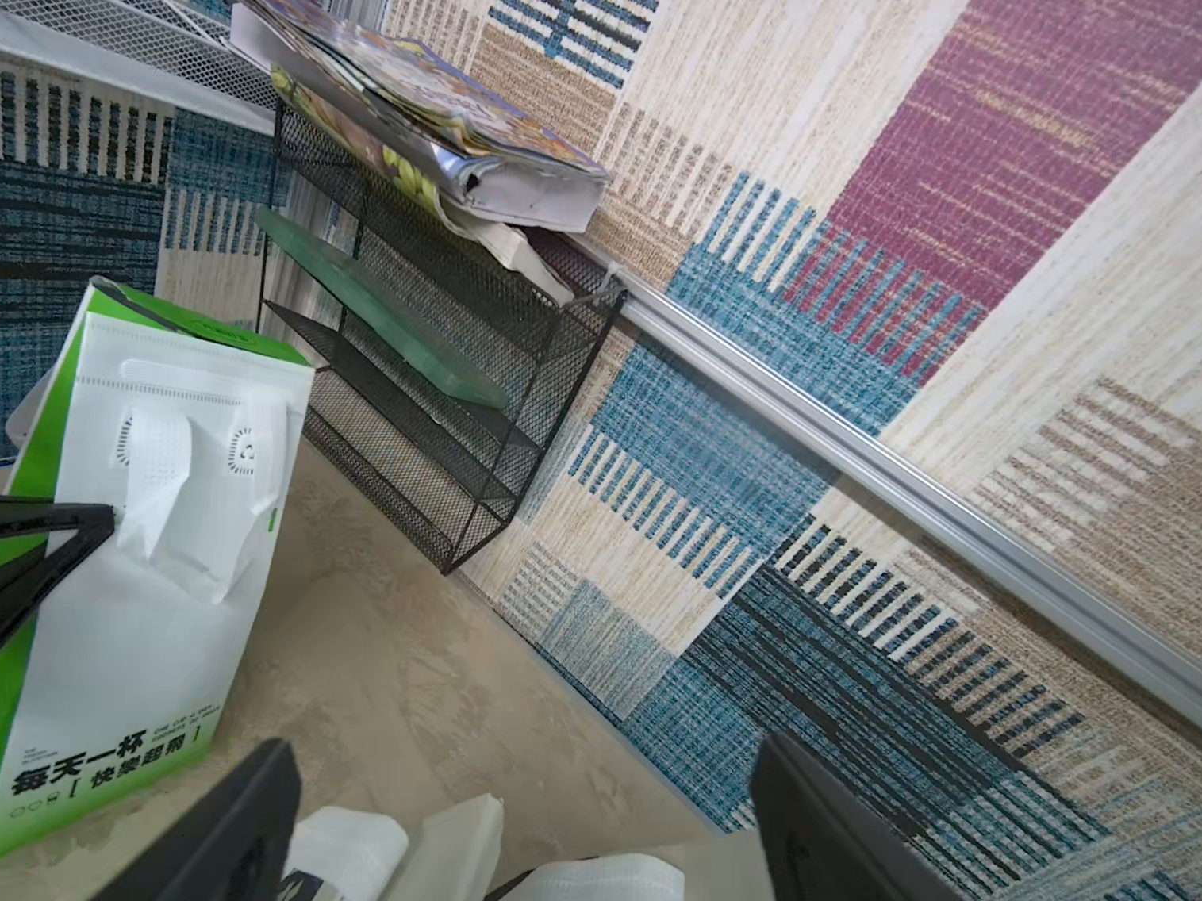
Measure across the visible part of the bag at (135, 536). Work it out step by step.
Physical size ≈ 31.4 cm
Endpoints: (51, 830), (199, 315)
Size in the image = sqrt((199 - 51)^2 + (830 - 315)^2) = 536 px
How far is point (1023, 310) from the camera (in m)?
0.38
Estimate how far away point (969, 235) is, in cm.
37.9
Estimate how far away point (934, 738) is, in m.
0.48
